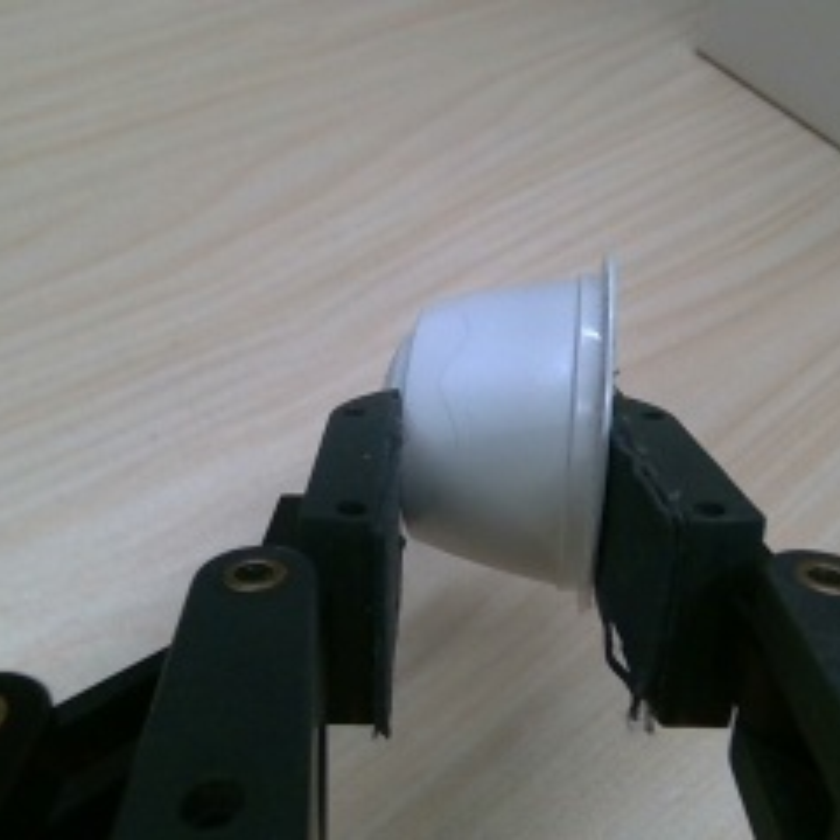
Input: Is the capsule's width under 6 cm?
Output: yes
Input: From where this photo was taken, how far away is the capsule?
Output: around 9.4 cm
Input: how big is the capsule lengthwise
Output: around 4.0 cm
